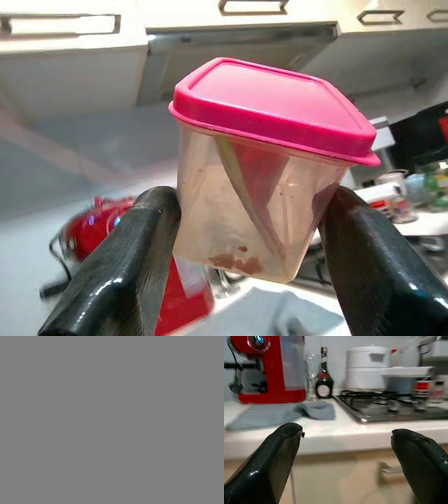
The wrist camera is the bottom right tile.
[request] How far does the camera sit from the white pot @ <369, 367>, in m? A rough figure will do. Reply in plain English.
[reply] Seen from the camera, the white pot @ <369, 367> lies at a depth of 0.55 m.
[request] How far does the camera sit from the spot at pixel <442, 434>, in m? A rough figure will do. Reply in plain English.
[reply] Seen from the camera, the spot at pixel <442, 434> lies at a depth of 0.28 m.
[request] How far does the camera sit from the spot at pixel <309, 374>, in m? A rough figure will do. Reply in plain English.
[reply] Seen from the camera, the spot at pixel <309, 374> lies at a depth of 0.65 m.
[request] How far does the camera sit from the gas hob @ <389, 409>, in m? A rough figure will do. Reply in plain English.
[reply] Seen from the camera, the gas hob @ <389, 409> lies at a depth of 0.35 m.
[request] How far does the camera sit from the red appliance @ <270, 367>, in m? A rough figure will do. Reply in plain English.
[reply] Seen from the camera, the red appliance @ <270, 367> lies at a depth of 0.52 m.
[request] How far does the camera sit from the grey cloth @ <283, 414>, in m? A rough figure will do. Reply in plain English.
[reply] Seen from the camera, the grey cloth @ <283, 414> lies at a depth of 0.36 m.
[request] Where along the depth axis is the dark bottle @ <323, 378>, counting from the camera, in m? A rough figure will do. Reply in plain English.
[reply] From the lens, the dark bottle @ <323, 378> is about 0.66 m away.
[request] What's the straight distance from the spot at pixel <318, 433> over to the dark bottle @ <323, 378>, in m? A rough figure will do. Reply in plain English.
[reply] Between the spot at pixel <318, 433> and the dark bottle @ <323, 378>, the distance is 0.46 m.
